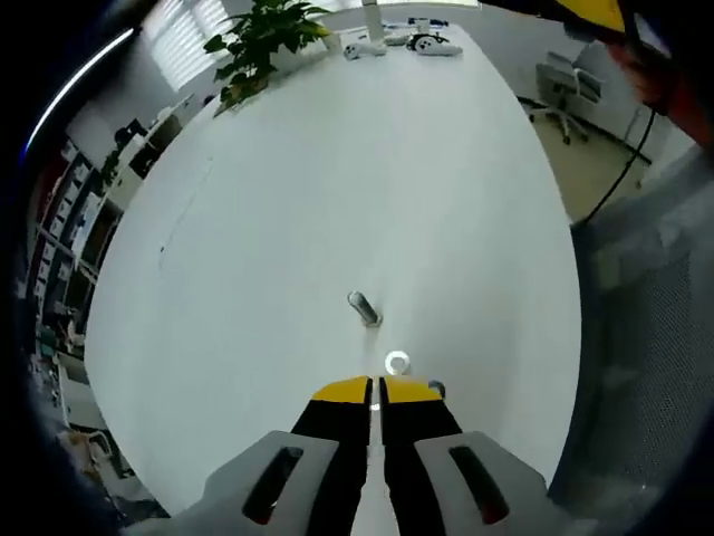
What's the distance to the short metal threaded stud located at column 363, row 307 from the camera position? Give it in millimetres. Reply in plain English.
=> 146 mm from the camera.
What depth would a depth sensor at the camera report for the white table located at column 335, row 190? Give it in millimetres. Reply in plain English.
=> The white table located at column 335, row 190 sits about 256 mm away.
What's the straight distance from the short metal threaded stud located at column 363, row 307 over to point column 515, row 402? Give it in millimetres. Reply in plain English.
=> Around 146 mm, point to point.
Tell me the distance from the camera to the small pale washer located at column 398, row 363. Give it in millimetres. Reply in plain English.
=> Depth: 174 mm.
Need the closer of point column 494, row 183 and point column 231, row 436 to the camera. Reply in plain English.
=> It looks like point column 231, row 436 is nearer.
